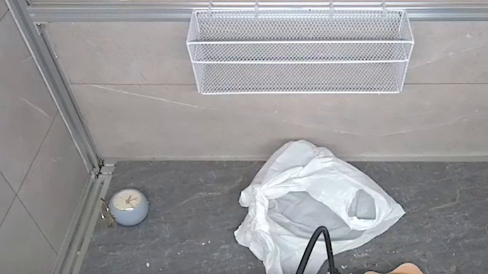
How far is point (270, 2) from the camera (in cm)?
92.5
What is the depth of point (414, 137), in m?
1.21
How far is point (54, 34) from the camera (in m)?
0.99
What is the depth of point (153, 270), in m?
1.02
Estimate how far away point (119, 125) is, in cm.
117.9
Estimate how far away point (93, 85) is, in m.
1.09
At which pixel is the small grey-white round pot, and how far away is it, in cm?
(128, 206), 108.1 cm
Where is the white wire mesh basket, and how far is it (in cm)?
(376, 57), 89.6 cm
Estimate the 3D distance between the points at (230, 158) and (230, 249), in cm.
29.5
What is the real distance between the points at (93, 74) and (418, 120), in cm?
79.2
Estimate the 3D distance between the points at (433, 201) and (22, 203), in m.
0.93
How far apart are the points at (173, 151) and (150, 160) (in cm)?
6.6
